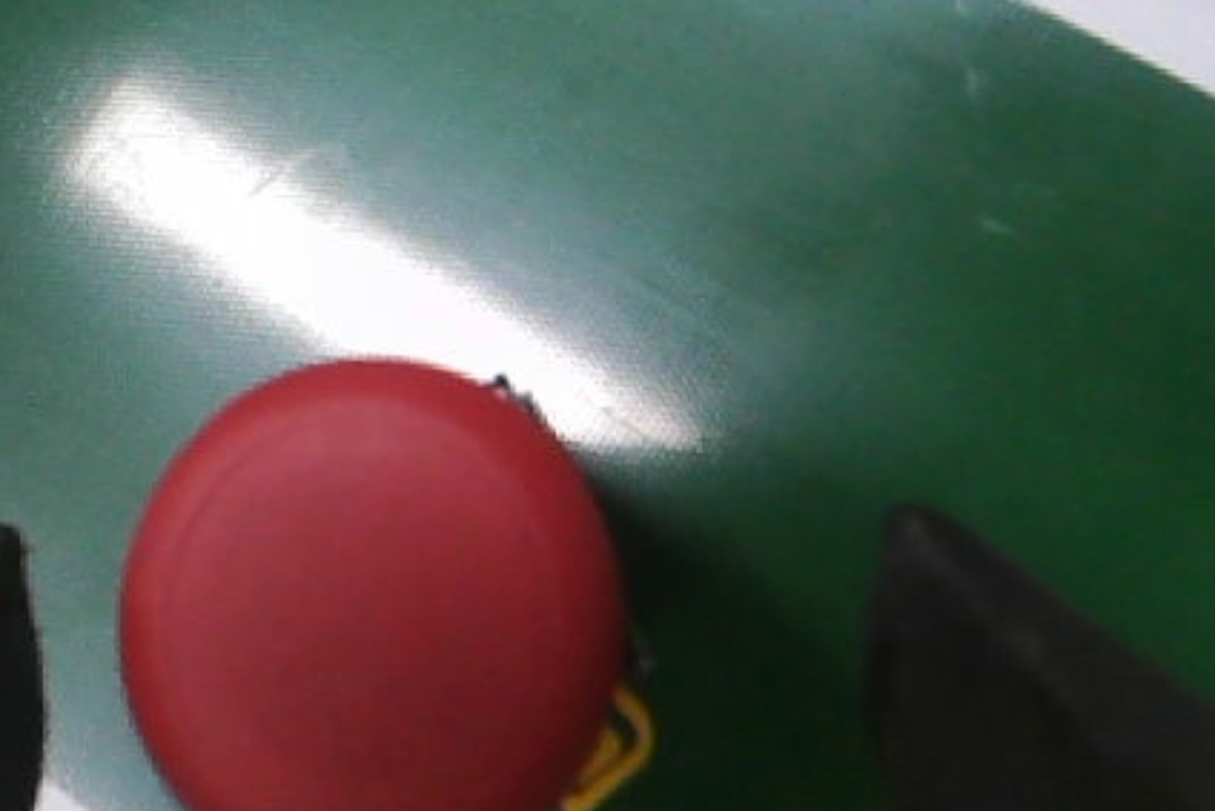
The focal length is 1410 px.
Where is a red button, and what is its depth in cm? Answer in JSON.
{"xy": [371, 611], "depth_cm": 11.0}
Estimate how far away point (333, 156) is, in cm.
18.7
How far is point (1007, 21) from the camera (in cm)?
17.7
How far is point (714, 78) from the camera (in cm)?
18.2
